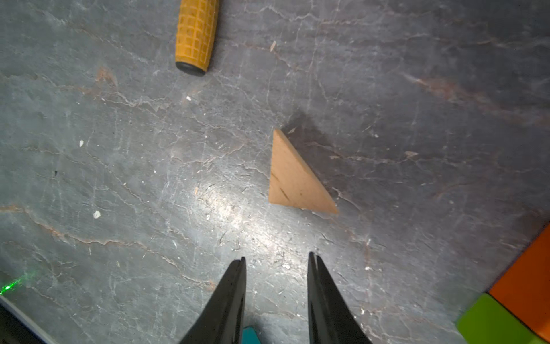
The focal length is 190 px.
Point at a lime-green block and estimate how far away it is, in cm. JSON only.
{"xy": [487, 325], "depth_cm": 11.9}
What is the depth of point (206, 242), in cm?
15.9
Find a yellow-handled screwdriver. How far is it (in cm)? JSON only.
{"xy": [197, 19], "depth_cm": 12.2}
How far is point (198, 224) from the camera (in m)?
0.16
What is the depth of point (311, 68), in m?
0.13
